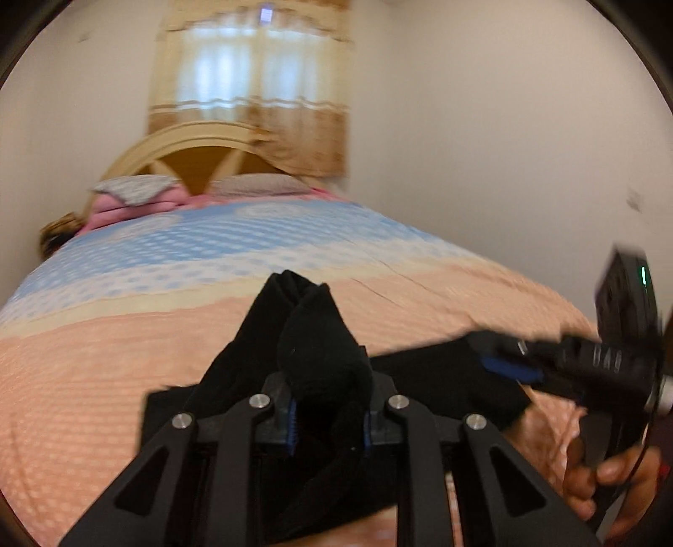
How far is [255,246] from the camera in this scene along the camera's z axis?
640 mm

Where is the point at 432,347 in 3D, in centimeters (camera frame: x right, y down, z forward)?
(12.1, 7.1, 28.1)

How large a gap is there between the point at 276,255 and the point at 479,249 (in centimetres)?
132.6

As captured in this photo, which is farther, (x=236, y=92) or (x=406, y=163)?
(x=406, y=163)

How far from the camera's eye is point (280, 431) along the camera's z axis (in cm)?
7.3

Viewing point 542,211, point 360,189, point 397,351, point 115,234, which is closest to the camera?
point 397,351

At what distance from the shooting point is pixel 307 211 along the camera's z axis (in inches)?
42.62

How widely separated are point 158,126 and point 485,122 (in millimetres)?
2093

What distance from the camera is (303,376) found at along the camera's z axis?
0.096 m

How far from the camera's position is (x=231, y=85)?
1.343 metres

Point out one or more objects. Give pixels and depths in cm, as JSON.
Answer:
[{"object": "cream headboard", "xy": [197, 147], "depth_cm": 142.4}, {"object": "pink blanket", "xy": [155, 208], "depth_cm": 109.1}, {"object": "pants", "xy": [319, 344], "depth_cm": 10.8}]

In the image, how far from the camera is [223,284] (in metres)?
0.448

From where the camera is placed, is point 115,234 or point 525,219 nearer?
point 115,234

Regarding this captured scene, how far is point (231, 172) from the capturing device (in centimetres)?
160.1

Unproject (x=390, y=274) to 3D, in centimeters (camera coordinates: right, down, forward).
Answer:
(12.6, -2.4, 52.4)

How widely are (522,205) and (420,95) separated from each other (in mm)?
1098

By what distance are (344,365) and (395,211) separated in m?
2.182

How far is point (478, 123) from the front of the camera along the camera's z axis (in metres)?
1.119
